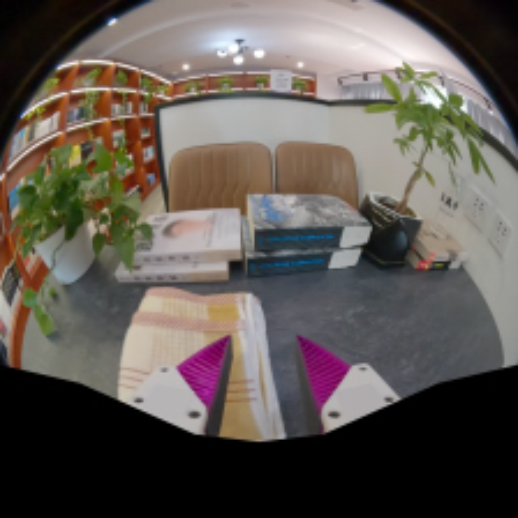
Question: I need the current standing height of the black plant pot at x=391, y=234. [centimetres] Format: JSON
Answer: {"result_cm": 11.4}

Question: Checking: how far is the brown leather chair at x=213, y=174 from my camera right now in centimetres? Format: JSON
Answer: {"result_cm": 71.6}

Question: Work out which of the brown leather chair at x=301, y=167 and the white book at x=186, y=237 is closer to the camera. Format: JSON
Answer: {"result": "white book"}

